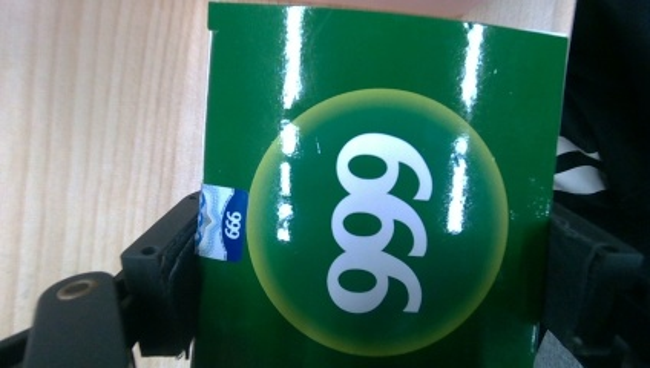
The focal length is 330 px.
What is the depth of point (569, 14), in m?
0.16
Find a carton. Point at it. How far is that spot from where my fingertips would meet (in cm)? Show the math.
Where the fingertips would meet: at (353, 206), depth ≈ 11.4 cm
Carton: at (379, 115), depth ≈ 7.1 cm
Ahead = object depth - fingertip depth = 7.1 - 11.4 = -4.3 cm
Right of the fingertips ≈ 0.2 cm
Down from the fingertips ≈ -2.2 cm
Straight-line distance = √(ahead² + right² + down²) = √((-4.3)² + 0.2² + (-2.2)²) = 4.8 cm
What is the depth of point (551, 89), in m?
0.07
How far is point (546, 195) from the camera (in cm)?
7.3
